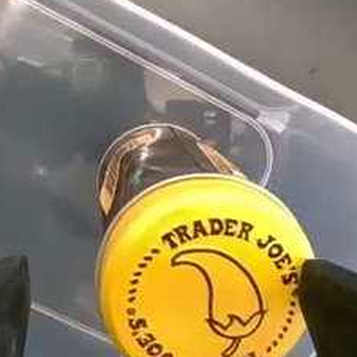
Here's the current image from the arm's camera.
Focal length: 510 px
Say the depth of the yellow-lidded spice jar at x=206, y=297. about 110mm
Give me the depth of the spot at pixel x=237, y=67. about 216mm
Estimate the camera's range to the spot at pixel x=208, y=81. about 215mm
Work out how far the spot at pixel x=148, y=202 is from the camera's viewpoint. about 108mm
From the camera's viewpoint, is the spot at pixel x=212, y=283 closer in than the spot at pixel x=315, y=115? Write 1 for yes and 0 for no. 1
